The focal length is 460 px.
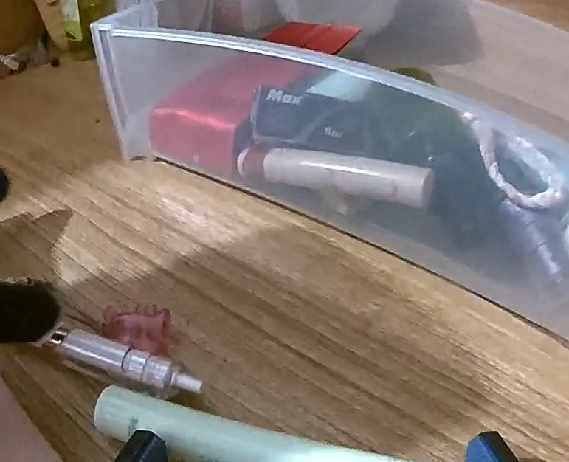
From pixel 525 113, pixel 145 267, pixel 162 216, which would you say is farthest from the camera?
pixel 525 113

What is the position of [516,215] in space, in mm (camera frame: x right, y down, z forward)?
(72, -7, 130)

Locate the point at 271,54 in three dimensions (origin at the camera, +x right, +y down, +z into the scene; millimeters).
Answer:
(-5, -59, 145)

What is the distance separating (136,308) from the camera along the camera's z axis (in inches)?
6.37

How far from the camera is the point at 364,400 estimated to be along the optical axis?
0.437 feet

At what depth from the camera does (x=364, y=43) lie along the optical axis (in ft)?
0.941

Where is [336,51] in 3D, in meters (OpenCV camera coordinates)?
(0.027, -0.102, 0.242)

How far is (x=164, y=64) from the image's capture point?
0.176 metres

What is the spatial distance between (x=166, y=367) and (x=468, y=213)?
0.108m

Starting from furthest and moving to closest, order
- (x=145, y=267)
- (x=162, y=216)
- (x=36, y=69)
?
(x=36, y=69) > (x=162, y=216) > (x=145, y=267)

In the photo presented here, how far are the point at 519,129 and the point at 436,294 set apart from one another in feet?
0.243

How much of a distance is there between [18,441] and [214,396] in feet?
0.221

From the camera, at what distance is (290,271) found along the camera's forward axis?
17.3cm

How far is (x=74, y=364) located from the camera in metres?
0.137

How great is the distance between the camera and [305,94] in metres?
0.150

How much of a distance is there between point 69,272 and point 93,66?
0.246 meters

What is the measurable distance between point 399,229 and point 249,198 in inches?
2.81

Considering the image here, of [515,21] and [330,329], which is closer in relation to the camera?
[330,329]

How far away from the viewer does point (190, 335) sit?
0.500 ft

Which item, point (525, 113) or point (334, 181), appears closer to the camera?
point (334, 181)

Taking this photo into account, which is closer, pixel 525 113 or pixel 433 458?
pixel 433 458

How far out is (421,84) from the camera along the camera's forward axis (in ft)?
0.414

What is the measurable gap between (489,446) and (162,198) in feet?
0.560
